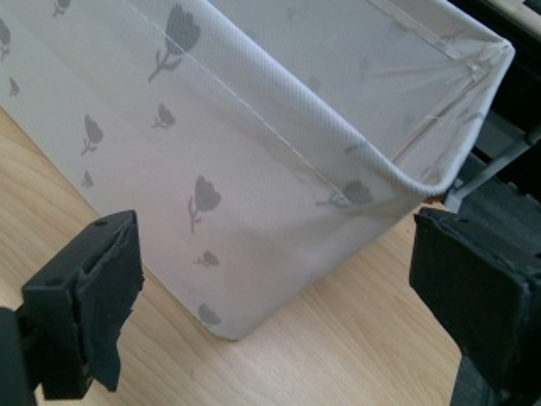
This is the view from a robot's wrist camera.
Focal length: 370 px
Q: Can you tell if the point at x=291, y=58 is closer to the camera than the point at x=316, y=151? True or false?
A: false
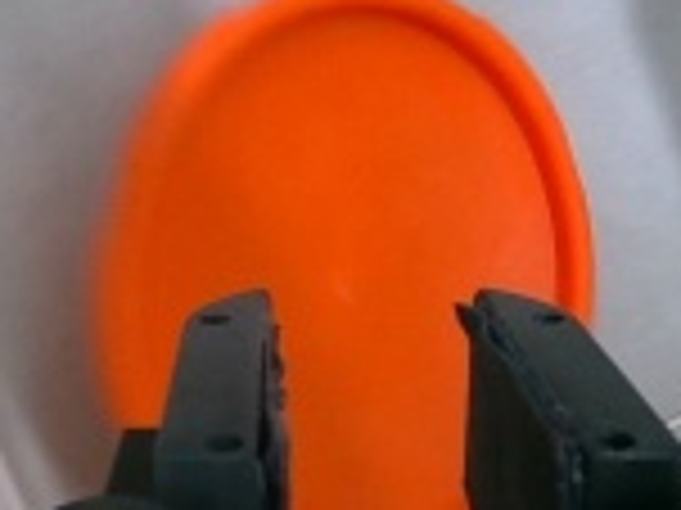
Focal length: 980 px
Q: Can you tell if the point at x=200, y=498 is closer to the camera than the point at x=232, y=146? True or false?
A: true
